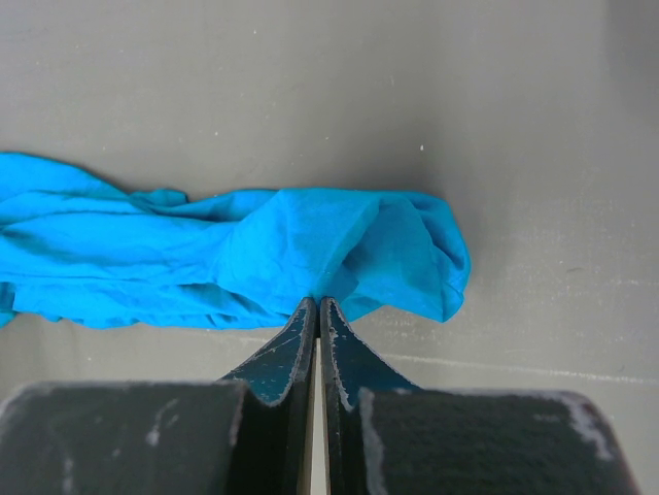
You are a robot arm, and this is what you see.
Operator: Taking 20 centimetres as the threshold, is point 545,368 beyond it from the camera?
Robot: Yes
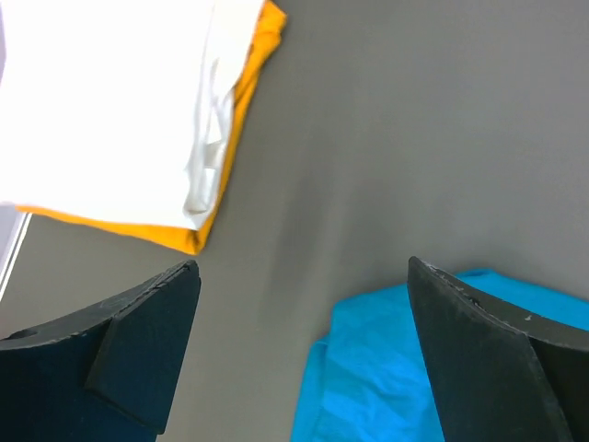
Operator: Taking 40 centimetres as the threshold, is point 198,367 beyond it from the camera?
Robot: No
